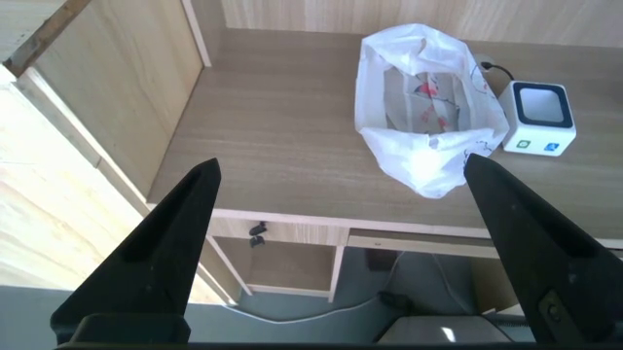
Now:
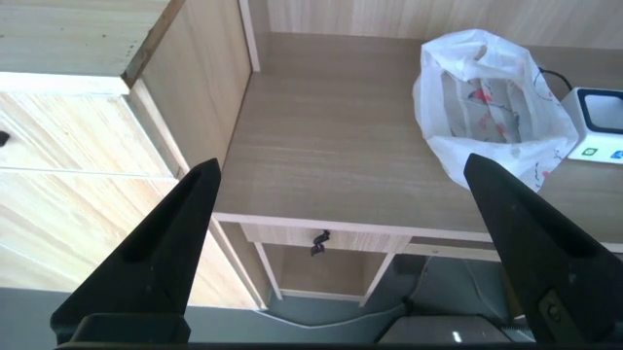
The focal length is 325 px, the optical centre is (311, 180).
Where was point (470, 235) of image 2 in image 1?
[401, 226]
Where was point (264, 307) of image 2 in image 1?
[232, 303]
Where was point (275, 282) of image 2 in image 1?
[240, 277]
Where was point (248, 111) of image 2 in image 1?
[195, 105]
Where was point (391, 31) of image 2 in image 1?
[345, 27]
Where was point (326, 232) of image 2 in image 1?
[262, 224]
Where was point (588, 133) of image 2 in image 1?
[519, 125]
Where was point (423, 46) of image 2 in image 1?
[364, 40]
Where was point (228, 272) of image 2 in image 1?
hidden
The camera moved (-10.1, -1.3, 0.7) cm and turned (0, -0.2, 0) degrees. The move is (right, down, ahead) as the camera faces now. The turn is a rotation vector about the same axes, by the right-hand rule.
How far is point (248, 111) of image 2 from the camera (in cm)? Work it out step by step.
Match in image 1: (195, 105)
Lens distortion: small
Without the rotation = (195, 105) rotated by (0, 0.2, 0) degrees = (196, 105)
Disparity in x = 196 - 248 = -52 px
Pixels from centre = 196 - 311 = -115 px
Depth = (focal length * move right - pixels from centre * move ahead) / disparity = (325 * (-10.1) - (-115) * 0.7) / (-52) = (-3282.5 - (-80.5)) / (-52) = -3202 / (-52) = 61.6 cm
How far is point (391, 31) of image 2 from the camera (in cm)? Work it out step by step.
Match in image 1: (345, 27)
Lens distortion: small
Without the rotation = (345, 27) rotated by (0, 0.2, 0) degrees = (346, 27)
Disparity in x = 346 - 391 = -45 px
Pixels from centre = 346 - 311 = 35 px
Depth = (focal length * move right - pixels from centre * move ahead) / disparity = (325 * (-10.1) - 35 * 0.7) / (-45) = (-3282.5 - 24.5) / (-45) = -3307 / (-45) = 73.5 cm
